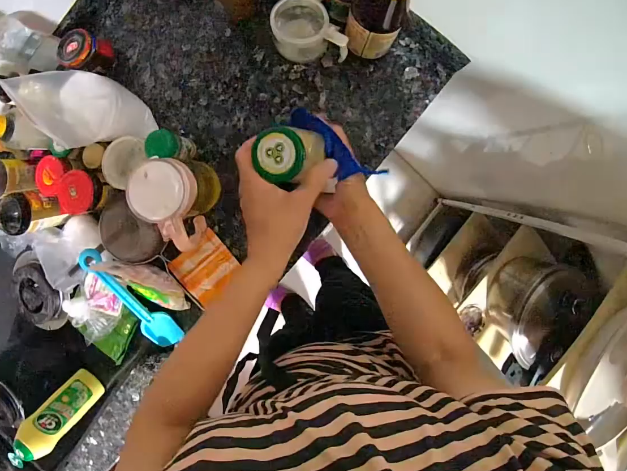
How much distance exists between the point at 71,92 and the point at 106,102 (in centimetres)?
5.7

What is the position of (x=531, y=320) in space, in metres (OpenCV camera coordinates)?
(0.426, 0.146, 0.559)

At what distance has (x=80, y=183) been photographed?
1.340ft

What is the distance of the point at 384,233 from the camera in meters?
0.425

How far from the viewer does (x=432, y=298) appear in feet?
1.286

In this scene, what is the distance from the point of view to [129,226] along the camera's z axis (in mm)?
508

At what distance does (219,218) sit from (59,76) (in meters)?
0.337

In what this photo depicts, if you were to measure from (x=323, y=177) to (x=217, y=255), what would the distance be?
0.241m

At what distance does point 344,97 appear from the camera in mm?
507

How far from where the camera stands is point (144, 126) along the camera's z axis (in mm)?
470

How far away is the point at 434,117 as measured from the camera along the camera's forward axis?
1336mm

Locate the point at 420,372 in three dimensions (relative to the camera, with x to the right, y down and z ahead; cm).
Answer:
(13.4, 16.0, 38.2)

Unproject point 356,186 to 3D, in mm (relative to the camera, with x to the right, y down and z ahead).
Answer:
(54, -62, 432)

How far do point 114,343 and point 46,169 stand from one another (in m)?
0.332

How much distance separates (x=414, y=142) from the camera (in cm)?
132.0

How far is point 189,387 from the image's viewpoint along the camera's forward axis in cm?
28.8
